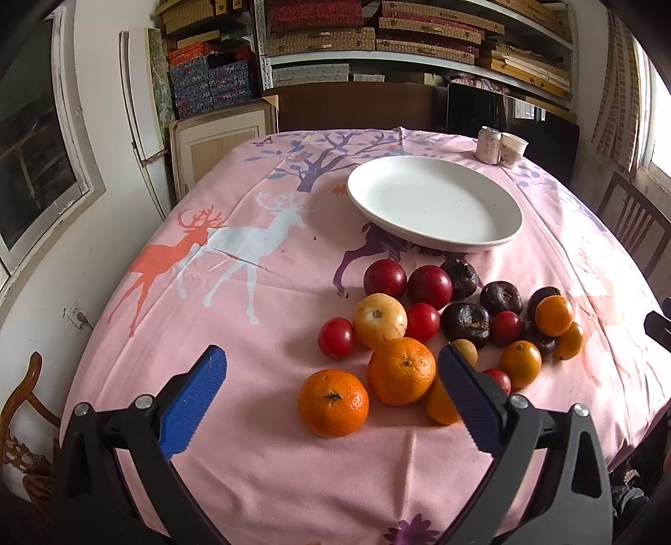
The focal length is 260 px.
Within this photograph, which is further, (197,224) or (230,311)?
(197,224)

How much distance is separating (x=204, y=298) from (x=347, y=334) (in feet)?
0.487

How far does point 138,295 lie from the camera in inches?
9.10

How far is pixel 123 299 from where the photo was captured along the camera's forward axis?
0.740 ft

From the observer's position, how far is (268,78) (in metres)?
1.025

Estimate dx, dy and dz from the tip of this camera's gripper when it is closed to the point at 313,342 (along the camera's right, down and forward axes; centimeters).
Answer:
(-1.5, 1.9, 7.4)

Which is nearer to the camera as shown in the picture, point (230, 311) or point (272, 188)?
point (230, 311)

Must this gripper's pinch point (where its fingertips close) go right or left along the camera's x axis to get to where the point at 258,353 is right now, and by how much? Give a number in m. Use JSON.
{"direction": "left", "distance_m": 0.059}

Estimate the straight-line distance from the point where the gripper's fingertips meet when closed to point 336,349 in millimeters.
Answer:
54

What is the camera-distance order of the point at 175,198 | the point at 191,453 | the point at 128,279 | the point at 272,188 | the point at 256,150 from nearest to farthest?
1. the point at 191,453
2. the point at 128,279
3. the point at 272,188
4. the point at 256,150
5. the point at 175,198

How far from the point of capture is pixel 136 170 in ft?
3.239

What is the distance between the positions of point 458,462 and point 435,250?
0.224 meters

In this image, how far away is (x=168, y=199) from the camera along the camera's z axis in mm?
1301

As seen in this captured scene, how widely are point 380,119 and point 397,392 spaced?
51.96 inches

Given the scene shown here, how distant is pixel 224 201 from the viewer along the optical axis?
380 mm

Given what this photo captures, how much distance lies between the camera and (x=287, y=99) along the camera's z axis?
3.544ft

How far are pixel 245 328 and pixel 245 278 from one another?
0.210ft

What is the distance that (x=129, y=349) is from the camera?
0.180 meters

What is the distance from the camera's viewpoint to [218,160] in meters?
1.200

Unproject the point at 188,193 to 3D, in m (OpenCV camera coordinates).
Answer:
(-0.273, -0.157, 0.420)

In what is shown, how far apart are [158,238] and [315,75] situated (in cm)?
122.6

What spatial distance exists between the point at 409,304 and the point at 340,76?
132.9cm

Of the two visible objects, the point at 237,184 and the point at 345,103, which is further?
the point at 345,103

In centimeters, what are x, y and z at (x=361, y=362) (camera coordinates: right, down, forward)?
(2.2, 6.6, 18.8)

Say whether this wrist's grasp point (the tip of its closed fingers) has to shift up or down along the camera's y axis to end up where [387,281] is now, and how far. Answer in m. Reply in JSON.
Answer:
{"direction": "up", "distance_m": 0.030}

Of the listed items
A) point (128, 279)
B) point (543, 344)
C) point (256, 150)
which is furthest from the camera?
point (256, 150)

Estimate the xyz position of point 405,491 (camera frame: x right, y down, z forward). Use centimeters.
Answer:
(4.4, 12.8, 10.8)
